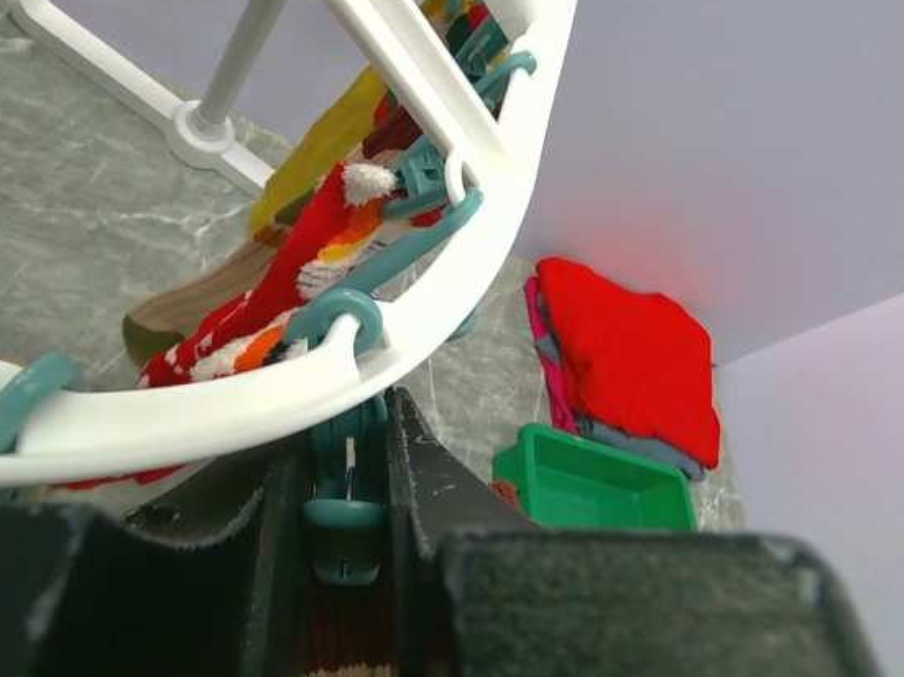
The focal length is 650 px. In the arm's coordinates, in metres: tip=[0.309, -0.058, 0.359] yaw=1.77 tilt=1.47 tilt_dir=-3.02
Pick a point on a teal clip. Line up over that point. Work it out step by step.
Teal clip: at (345, 508)
Where the gripper would land: (355, 399)
Offset right in the picture ≈ -0.018 m
Offset up in the picture ≈ -0.035 m
Picture right, in the arm's axes = (cos(yaw), sin(yaw)) = (cos(1.77), sin(1.77)) = (-0.198, 0.980)
Picture up, in the arm's axes = (-sin(yaw), cos(yaw)) = (-0.980, -0.198)
Move = offset right · picture right + offset up · picture up = -0.018 · (-0.198, 0.980) + (-0.035) · (-0.980, -0.198) = (0.038, -0.011) m
Goal = tip + move = (0.309, -0.058) + (0.038, -0.011) = (0.347, -0.069) m
Distance to move = √(0.038² + (-0.011)²) = 0.040 m
Lined up to begin with (within 0.02 m)? 0.040 ≥ 0.02, so no
